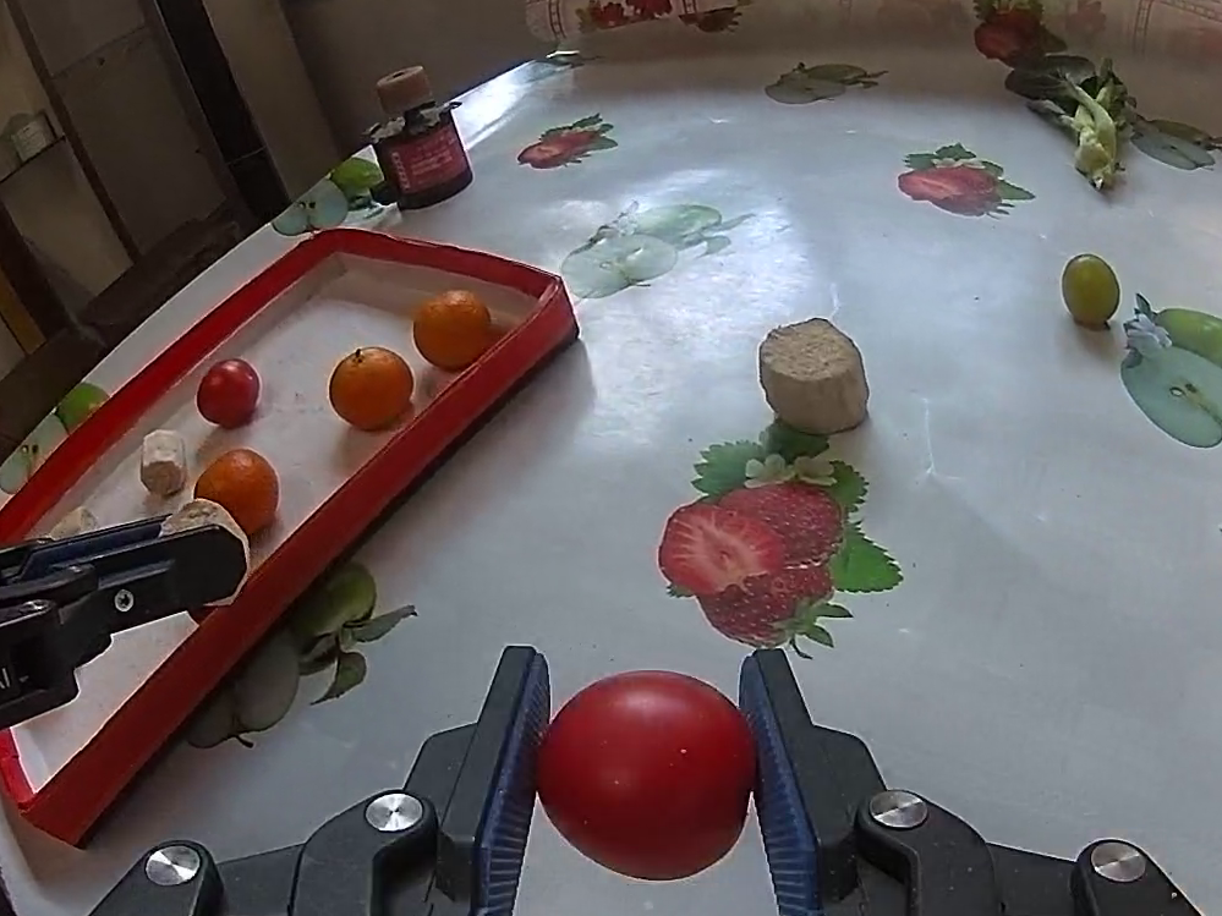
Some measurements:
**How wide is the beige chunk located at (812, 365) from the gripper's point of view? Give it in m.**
0.035 m.

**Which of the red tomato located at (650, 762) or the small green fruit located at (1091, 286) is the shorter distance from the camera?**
The red tomato.

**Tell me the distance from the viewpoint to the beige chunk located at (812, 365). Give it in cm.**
24.4 cm.

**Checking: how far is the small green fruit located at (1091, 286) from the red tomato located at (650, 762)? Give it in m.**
0.266 m.

